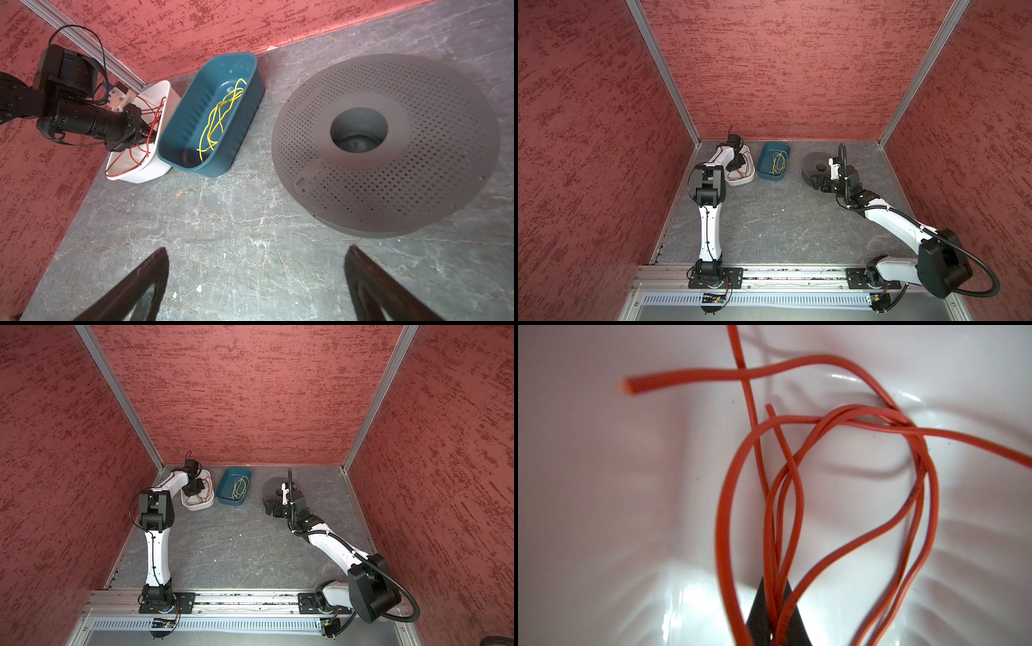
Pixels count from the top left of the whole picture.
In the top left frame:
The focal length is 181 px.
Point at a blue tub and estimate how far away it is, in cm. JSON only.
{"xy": [242, 130], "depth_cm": 33.7}
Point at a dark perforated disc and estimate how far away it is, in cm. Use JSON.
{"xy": [389, 181], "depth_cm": 16.5}
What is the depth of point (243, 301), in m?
0.239
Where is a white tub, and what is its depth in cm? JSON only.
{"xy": [145, 173], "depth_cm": 38.6}
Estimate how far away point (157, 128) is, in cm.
48.0
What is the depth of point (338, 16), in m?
0.366
